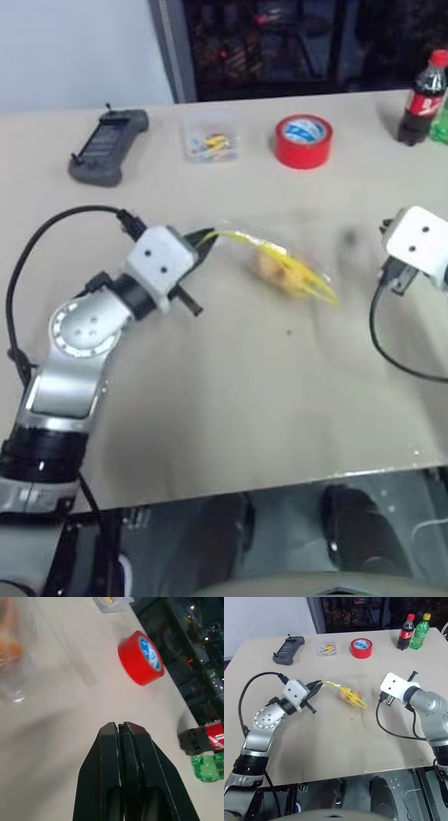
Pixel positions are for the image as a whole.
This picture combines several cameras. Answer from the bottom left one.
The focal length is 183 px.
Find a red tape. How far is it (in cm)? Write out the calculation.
Location: (140, 657)
Opposite edges: (129, 637), (152, 681)
Span in pixels = sqrt((152 - 129)^2 + (681 - 637)^2) = 50 px
Actual span ≈ 10.6 cm
Depth = focal length * actual span / span in pixels = 183 * 10.6 / 50 = 38.8 cm
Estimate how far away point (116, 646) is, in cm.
38.8
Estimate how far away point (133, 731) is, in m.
0.08
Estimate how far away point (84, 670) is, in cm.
25.7
